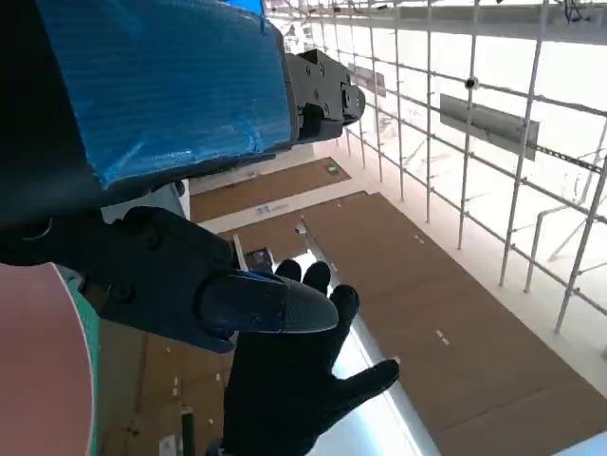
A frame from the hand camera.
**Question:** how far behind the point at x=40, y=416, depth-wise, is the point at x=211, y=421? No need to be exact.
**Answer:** 1.8 metres

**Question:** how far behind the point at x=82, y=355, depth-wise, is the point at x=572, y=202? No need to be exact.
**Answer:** 2.2 metres

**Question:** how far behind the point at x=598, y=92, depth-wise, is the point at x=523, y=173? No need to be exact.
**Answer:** 0.6 metres

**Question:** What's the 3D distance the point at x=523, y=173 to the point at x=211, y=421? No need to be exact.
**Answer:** 2.7 metres

